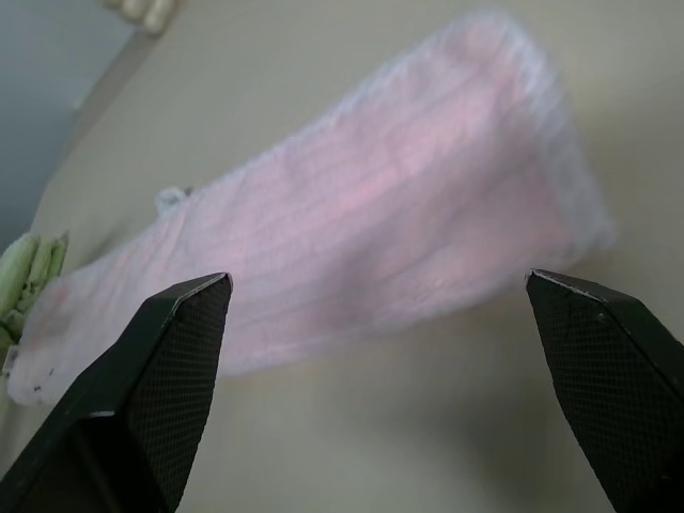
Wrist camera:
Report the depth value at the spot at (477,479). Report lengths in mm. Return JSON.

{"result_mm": 106}

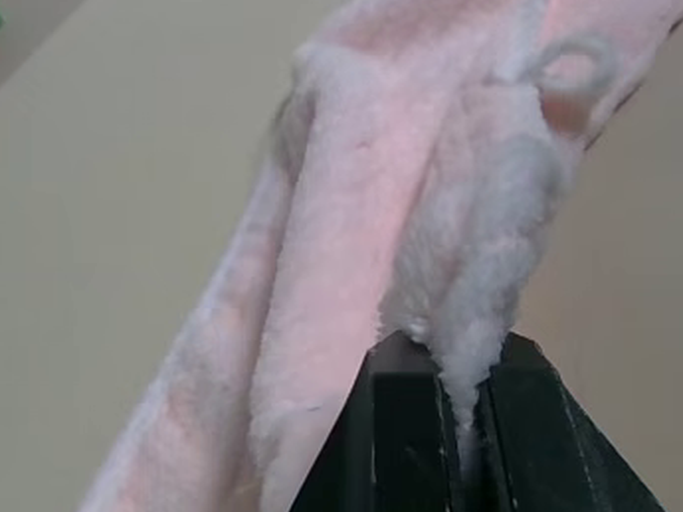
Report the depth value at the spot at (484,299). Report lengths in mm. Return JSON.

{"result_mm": 82}

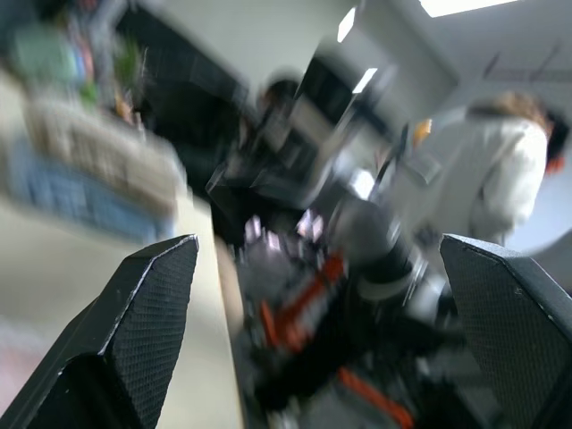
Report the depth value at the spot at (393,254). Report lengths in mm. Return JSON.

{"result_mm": 320}

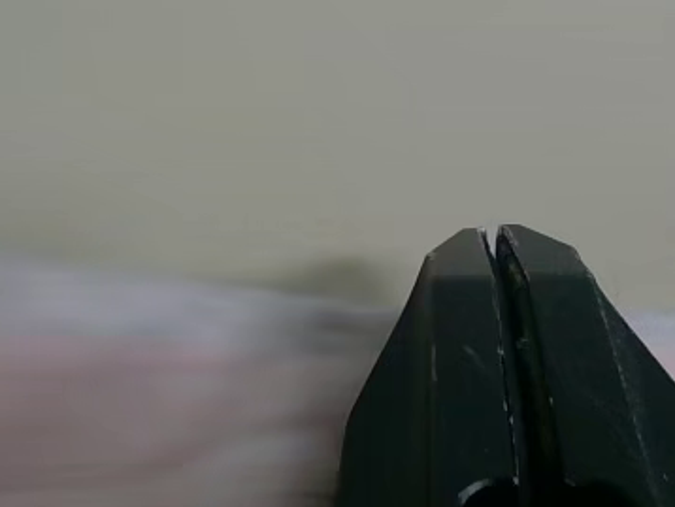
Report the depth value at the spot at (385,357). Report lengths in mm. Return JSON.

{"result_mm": 72}

